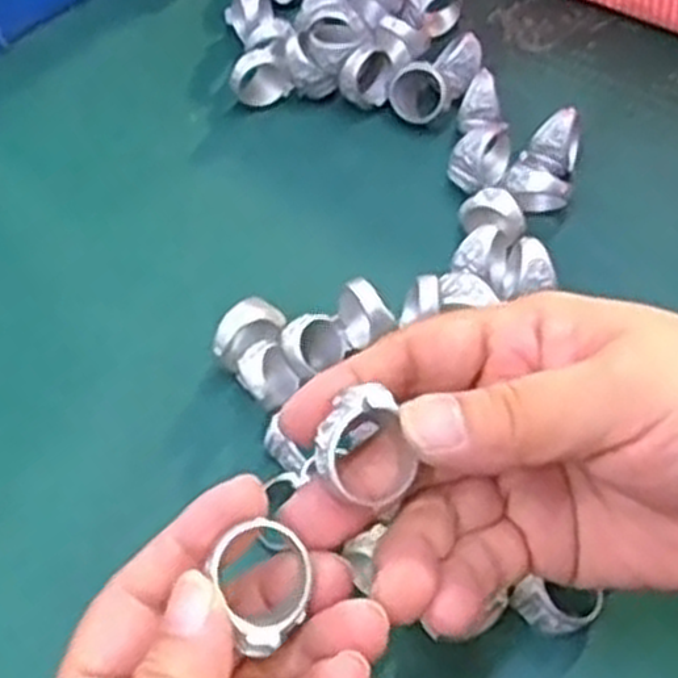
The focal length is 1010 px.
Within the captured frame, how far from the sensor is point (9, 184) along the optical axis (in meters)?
0.433

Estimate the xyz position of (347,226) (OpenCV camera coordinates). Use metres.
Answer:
(0.003, -0.045, 0.405)

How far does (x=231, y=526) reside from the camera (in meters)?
0.245

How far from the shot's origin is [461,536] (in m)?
0.267

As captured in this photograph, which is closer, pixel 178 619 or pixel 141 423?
pixel 178 619

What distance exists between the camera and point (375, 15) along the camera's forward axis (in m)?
0.443

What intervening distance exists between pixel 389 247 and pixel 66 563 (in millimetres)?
166

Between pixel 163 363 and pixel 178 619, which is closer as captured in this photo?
pixel 178 619

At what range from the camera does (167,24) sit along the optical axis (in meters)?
0.481

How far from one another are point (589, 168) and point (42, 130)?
24.1cm

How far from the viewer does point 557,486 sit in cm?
27.3

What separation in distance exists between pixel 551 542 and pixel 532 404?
0.047m

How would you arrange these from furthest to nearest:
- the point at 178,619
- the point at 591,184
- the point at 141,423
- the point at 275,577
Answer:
1. the point at 591,184
2. the point at 141,423
3. the point at 275,577
4. the point at 178,619

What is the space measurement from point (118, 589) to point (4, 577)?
0.119 meters

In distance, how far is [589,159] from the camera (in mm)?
415

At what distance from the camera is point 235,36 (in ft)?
1.524

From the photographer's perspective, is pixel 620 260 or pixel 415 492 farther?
pixel 620 260

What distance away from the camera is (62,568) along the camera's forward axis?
1.128ft

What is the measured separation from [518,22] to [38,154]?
227 mm

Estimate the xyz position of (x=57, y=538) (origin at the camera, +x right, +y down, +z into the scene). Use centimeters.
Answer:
(-9.7, 6.8, 35.0)

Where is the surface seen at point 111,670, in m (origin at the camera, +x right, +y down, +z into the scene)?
(-0.052, 0.076, 0.238)

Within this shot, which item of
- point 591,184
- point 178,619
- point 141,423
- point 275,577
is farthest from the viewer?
point 591,184

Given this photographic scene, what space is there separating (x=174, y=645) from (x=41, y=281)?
0.218 metres
